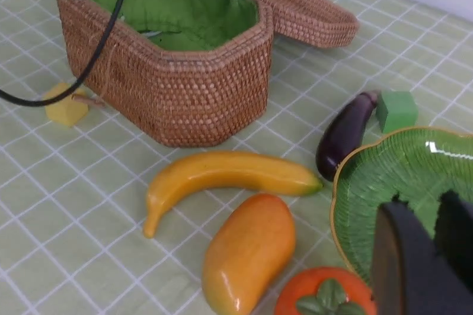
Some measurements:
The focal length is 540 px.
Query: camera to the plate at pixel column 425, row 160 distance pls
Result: 574 mm
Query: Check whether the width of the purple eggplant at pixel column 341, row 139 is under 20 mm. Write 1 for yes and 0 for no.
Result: 0
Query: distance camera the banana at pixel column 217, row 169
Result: 549 mm
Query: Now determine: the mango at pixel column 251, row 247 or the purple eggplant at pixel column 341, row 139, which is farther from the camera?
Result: the purple eggplant
